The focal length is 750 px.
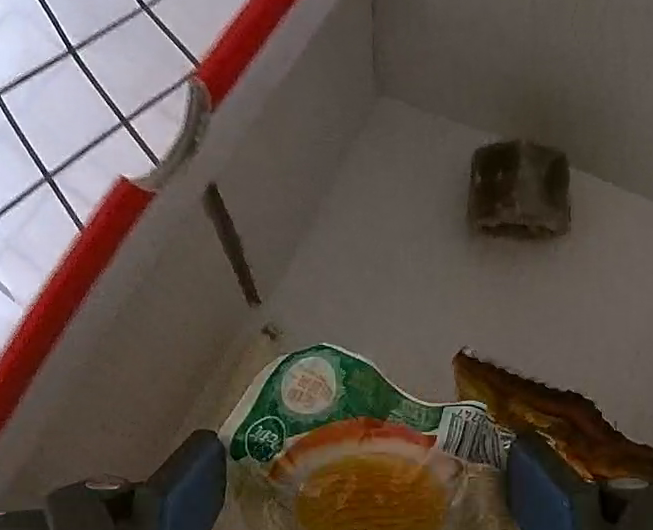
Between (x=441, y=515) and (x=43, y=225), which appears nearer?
(x=441, y=515)

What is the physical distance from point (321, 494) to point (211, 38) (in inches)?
9.09

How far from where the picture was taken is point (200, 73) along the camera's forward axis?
0.541 ft

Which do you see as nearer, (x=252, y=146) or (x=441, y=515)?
(x=441, y=515)

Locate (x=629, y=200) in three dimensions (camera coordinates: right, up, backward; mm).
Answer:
(110, 24, -256)

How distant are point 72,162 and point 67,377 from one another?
155 mm

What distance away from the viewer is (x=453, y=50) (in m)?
0.245

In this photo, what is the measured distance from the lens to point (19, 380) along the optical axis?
140mm

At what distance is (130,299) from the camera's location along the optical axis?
169mm

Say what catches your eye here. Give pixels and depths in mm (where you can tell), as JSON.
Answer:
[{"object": "small dark snack", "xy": [520, 192], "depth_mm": 238}, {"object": "brown-and-yellow packet", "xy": [575, 432]}]

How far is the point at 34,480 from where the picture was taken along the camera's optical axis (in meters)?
0.155

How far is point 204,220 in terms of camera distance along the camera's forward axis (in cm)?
18.7

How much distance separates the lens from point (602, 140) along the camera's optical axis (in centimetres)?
24.6

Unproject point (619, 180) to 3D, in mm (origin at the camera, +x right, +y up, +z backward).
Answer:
(106, 31, -256)

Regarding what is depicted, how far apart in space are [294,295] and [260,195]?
5.1cm

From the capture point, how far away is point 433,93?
0.880ft

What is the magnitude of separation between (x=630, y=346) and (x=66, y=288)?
7.08 inches
